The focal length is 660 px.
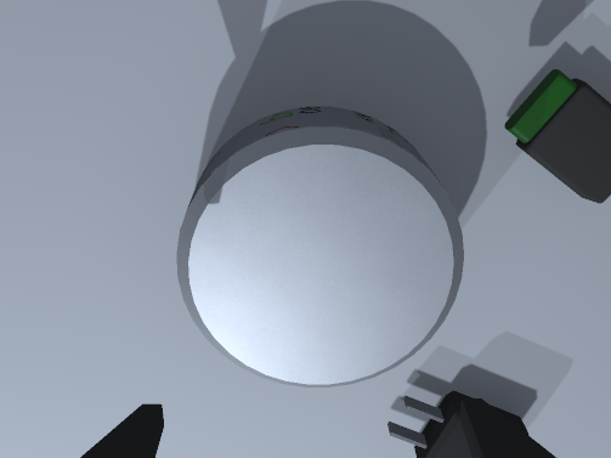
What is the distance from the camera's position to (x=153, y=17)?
0.197 meters

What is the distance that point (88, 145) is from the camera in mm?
212

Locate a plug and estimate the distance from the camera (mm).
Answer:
(445, 440), 241 mm

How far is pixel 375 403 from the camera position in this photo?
25.3 centimetres

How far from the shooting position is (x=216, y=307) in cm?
19.6

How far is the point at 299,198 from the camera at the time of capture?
18.4 centimetres

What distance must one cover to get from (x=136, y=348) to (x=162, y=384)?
0.058 ft

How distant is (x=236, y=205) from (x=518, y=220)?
101 millimetres

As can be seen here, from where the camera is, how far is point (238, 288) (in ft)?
0.635

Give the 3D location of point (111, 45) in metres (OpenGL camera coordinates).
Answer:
(-0.060, 0.056, -0.200)

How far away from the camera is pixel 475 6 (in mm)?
199

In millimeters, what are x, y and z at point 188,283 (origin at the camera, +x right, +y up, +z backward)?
(-34, -16, -193)

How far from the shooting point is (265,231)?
187mm

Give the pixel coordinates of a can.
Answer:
(318,249)
